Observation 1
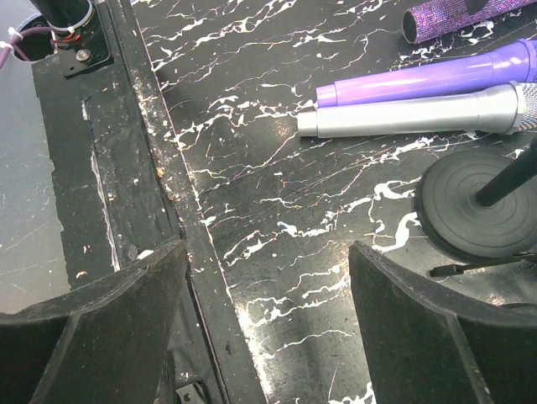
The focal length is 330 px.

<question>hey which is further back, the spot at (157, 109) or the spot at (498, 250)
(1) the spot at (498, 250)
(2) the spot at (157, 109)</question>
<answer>(2)</answer>
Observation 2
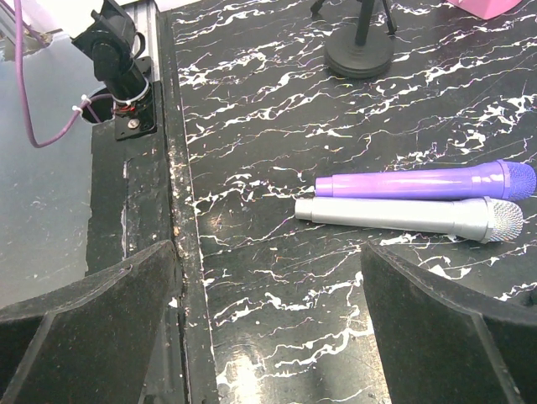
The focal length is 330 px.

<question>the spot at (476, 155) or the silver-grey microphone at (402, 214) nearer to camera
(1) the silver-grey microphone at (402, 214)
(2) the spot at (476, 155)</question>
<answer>(1)</answer>
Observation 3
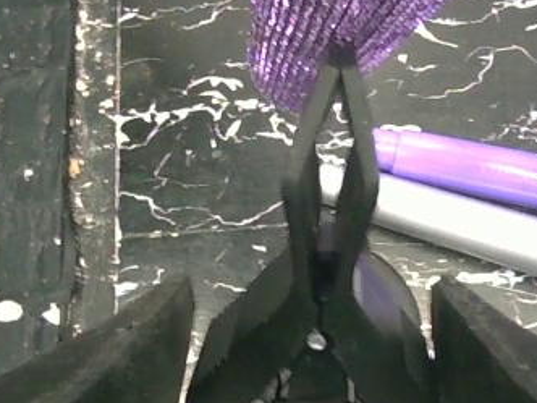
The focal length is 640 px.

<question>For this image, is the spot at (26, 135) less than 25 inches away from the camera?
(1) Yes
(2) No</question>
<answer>(1)</answer>
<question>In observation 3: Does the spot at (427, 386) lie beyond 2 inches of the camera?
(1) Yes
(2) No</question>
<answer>(1)</answer>
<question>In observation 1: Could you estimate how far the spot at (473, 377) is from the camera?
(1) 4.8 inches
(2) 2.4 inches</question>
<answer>(2)</answer>
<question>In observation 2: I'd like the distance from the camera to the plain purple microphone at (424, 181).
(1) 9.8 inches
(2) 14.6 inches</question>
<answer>(2)</answer>
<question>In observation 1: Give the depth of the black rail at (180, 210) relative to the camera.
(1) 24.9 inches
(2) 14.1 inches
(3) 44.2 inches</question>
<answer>(2)</answer>
